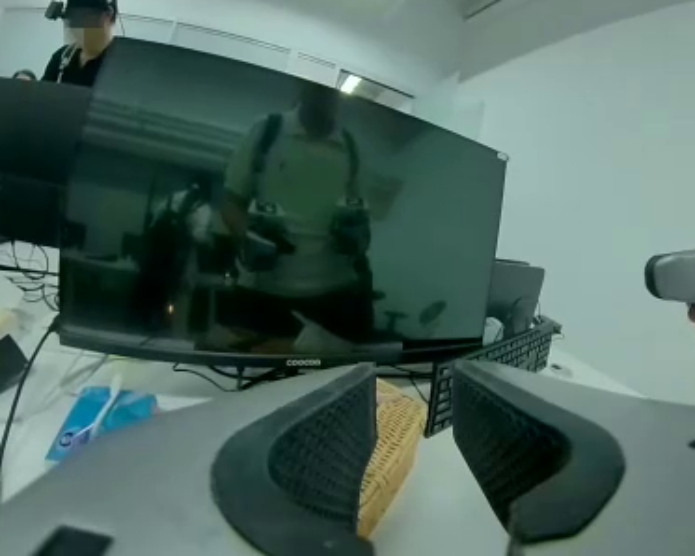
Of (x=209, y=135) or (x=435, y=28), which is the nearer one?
(x=209, y=135)

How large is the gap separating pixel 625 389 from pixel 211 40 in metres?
3.478

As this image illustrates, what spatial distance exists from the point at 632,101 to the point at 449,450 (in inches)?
72.14

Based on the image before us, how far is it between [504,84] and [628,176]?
143.1 cm

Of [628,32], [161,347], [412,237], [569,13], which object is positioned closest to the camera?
[161,347]

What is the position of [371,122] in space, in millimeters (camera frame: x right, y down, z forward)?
(26, -203, 332)

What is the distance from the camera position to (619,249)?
0.982 meters

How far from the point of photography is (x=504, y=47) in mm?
1742

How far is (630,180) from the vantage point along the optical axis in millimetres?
900

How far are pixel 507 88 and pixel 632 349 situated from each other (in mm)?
2113

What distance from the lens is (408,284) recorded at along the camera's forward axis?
1.308 feet

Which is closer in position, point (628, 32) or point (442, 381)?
point (442, 381)

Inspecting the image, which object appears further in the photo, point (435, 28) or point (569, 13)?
point (435, 28)

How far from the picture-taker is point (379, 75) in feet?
7.929

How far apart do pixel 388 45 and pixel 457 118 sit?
114.2 cm

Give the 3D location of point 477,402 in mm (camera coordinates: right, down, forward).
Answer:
(47, 48, 96)

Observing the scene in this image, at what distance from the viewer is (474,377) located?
99mm

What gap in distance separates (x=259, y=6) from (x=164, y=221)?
118.13 inches

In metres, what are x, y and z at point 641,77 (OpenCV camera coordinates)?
(1.542, -1.025, 0.734)

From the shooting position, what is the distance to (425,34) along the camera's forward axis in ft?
7.565

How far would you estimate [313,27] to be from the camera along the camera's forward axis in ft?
6.889

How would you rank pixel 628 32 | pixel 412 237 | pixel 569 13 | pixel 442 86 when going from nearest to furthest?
pixel 412 237, pixel 628 32, pixel 569 13, pixel 442 86

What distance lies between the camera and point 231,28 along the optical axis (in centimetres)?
196.1
